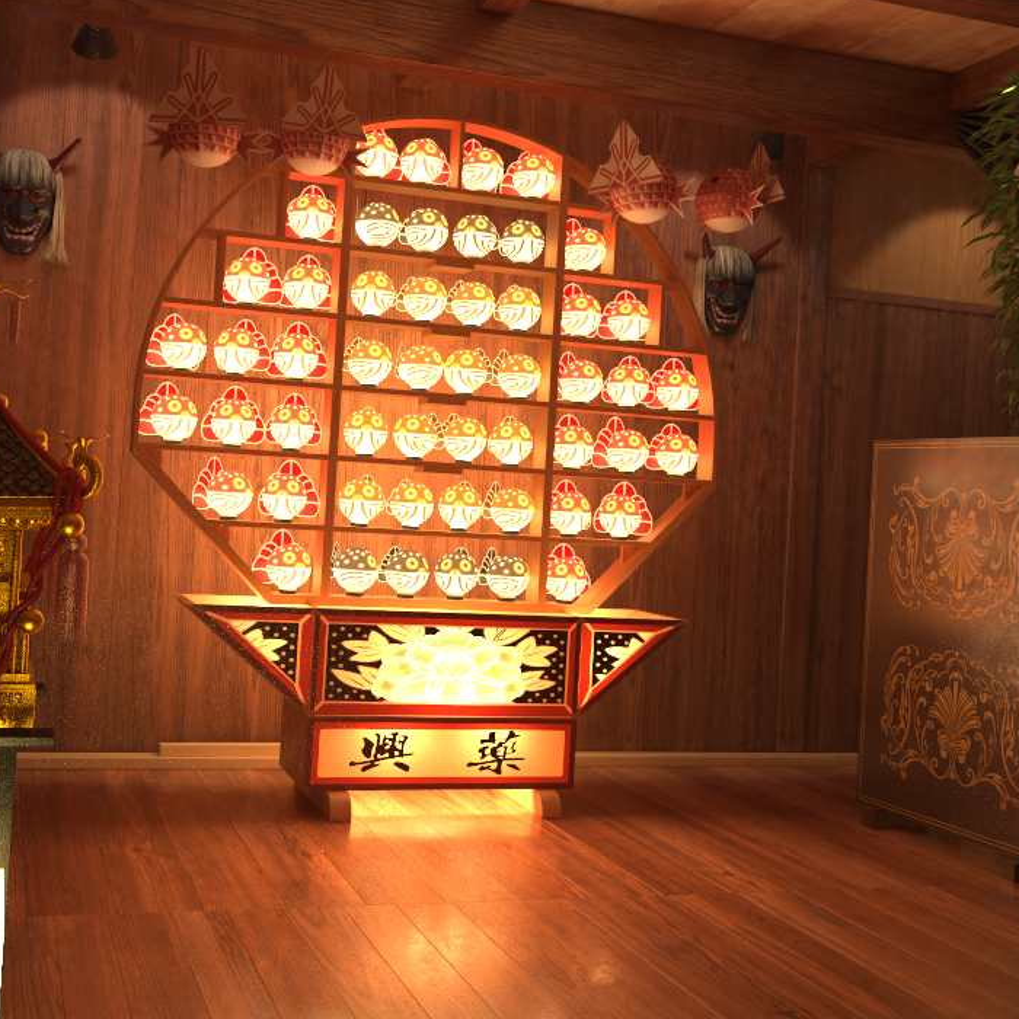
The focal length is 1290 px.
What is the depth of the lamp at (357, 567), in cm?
407.5
